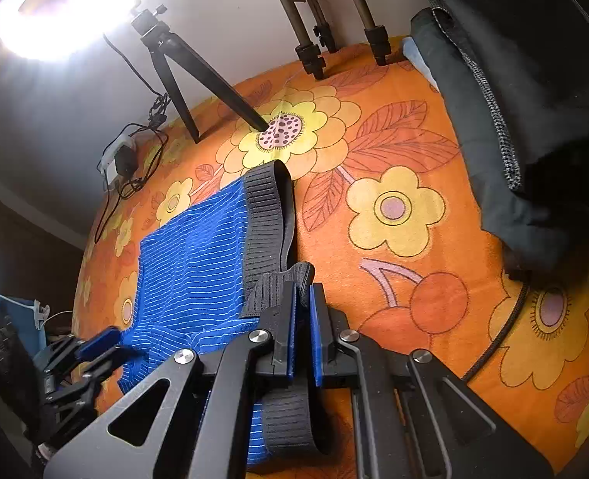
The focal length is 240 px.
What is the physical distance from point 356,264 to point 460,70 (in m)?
0.17

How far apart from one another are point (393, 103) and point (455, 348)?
212 millimetres

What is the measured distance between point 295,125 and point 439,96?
0.15 metres

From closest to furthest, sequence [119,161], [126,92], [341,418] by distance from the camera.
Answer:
1. [341,418]
2. [126,92]
3. [119,161]

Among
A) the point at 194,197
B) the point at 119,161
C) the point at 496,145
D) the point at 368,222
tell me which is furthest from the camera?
the point at 119,161

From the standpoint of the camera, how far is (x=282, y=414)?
0.10 metres

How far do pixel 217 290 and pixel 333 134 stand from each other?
0.551 feet

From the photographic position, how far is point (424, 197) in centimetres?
14.5

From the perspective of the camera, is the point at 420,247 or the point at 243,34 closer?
the point at 420,247

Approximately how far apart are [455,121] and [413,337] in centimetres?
14.2

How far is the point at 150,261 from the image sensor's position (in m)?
0.24

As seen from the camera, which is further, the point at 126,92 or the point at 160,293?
the point at 126,92

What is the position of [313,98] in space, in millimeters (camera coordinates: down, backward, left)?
(-159, -236, -21)

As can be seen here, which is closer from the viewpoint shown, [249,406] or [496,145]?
[249,406]

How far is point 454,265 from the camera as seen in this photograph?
12.2cm

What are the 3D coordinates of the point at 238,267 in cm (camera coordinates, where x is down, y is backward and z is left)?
(2.1, -17.4, 4.2)

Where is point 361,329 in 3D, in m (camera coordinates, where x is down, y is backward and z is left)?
(0.055, -0.133, -0.040)

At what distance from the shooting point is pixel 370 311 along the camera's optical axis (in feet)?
0.44

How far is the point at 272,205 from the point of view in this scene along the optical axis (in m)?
0.18

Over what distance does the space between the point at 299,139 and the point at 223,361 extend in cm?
20.4

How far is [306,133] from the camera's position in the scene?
0.22 metres

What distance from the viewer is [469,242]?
0.397 feet

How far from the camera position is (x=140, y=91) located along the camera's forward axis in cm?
32.7
